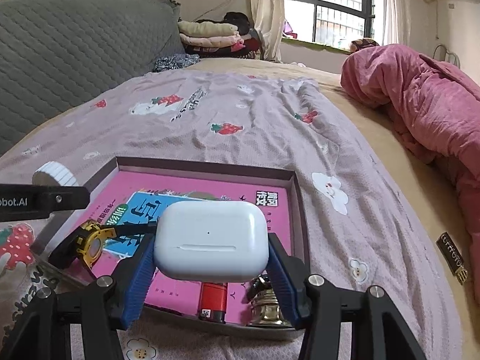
Prompt: To place the gold-rimmed watch located at (90, 246) at the brass bell located at (265, 308), which direction across the image would it travel, left or right?
Response: right

Prompt: Across the image, toward the gold-rimmed watch located at (90, 246), which way does the red lighter located at (212, 299) need to go? Left or right?
Response: left

Prompt: Measured from the gold-rimmed watch located at (90, 246), is the brass bell located at (265, 308) up or down in the camera frame?
Response: down

Prompt: Estimate the width of the white earbud case located at (212, 240): is it below 1 inch? Return a boolean.
Response: false

Prompt: In this photo, which way must the brass bell located at (265, 308) travel vertically to reach the pink book located at (213, 187): up or down?
Response: up

Prompt: Horizontally in the image, is the gold-rimmed watch located at (90, 246) on the left or the right of the pink book located at (213, 187)?
Response: left

Prompt: is the white earbud case located at (212, 240) left or right of the gold-rimmed watch located at (90, 246) in this picture?
Response: right

Prompt: To reach where the white earbud case located at (212, 240) sits, must the pink book located at (213, 187) move closer to the camera or farther from the camera?
Response: closer

